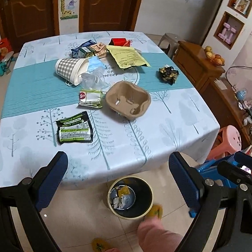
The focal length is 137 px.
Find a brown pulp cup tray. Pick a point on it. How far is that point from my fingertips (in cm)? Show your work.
Where the fingertips would meet: at (116, 152), depth ≈ 13.1 cm
Brown pulp cup tray: at (128, 100), depth ≈ 37.3 cm
Forward = object depth - fingertip depth = 37.3 - 13.1 = 24.2 cm
Right of the fingertips ≈ 3.3 cm
Down from the fingertips ≈ -7.8 cm
Distance = √(forward² + right² + down²) = √(24.2² + 3.3² + (-7.8)²) = 25.6 cm
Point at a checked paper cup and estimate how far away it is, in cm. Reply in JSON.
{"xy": [70, 70], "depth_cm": 35.0}
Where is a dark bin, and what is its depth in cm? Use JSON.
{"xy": [130, 197], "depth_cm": 78.7}
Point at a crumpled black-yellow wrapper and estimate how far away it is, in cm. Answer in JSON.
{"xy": [168, 73], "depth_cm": 40.7}
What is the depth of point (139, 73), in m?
0.455
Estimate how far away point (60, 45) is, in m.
0.507
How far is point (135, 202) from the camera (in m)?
0.760
